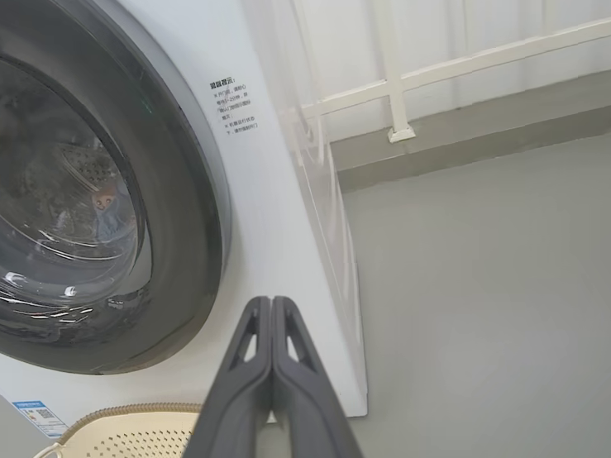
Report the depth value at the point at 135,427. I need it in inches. About 20.3 inches from the camera.
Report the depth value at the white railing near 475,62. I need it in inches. About 39.8 inches from the camera.
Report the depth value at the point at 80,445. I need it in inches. About 19.9 inches from the camera.
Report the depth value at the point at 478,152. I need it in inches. About 41.1 inches from the camera.
